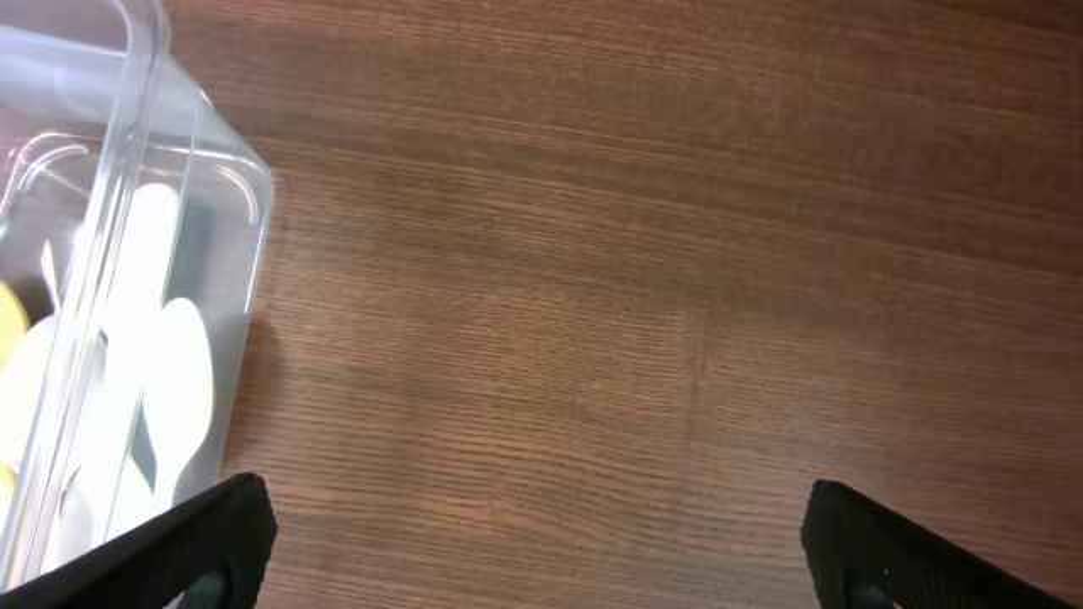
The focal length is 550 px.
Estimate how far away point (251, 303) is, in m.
0.224
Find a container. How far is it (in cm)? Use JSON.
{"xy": [114, 127], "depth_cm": 13.2}
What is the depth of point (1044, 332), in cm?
23.8
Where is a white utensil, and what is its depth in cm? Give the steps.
Position in the image: (178, 395)
Edges: (178, 300), (178, 481)
Apparent span = 481 − 300 = 181 px
Actual span ≈ 6.8 cm
Distance from the camera = focal length × actual span ÷ apparent span = 550 × 6.8 ÷ 181 = 20.7 cm
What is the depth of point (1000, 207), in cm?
24.6
